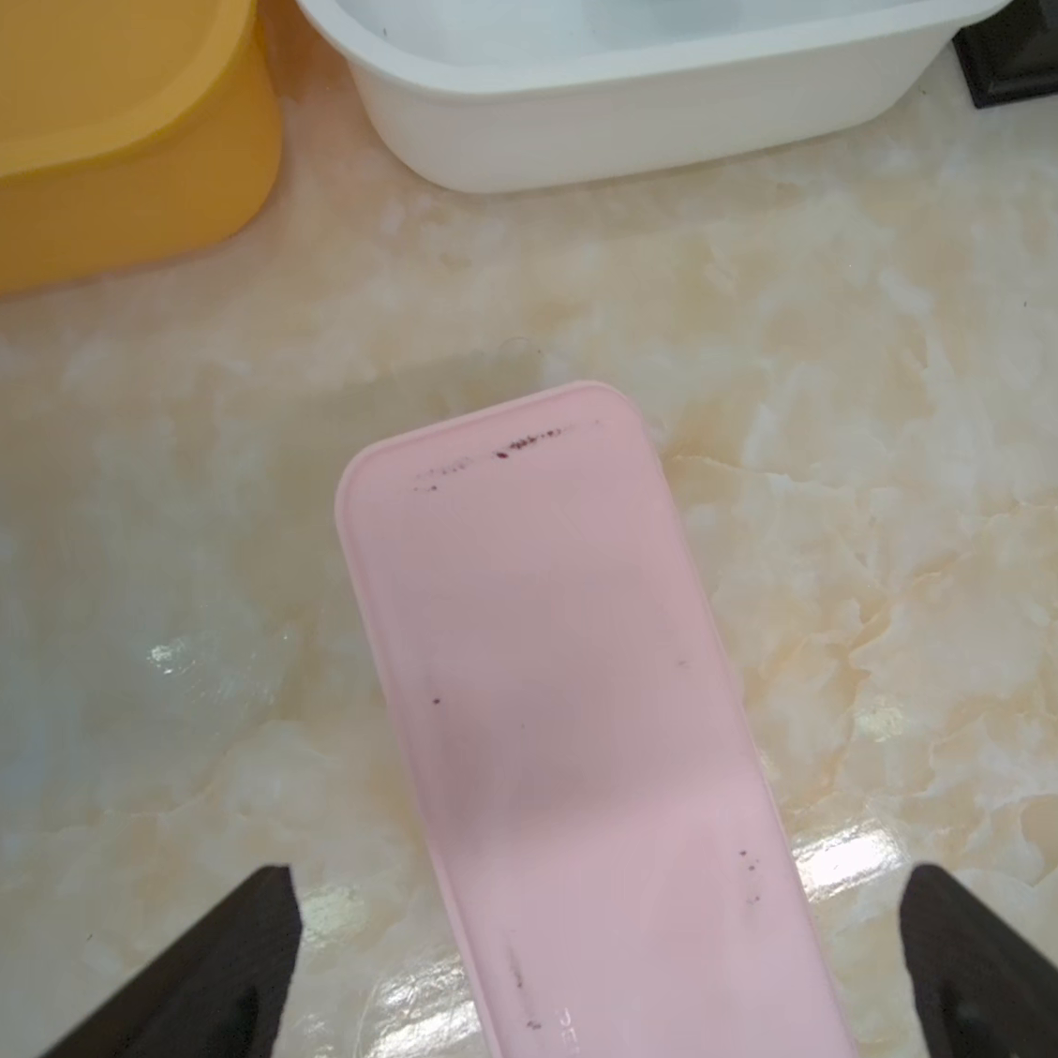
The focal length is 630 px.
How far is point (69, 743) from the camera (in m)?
0.201
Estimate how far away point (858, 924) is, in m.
0.226
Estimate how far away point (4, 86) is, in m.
0.216
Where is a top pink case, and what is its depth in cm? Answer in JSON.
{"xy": [569, 702], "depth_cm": 16.4}
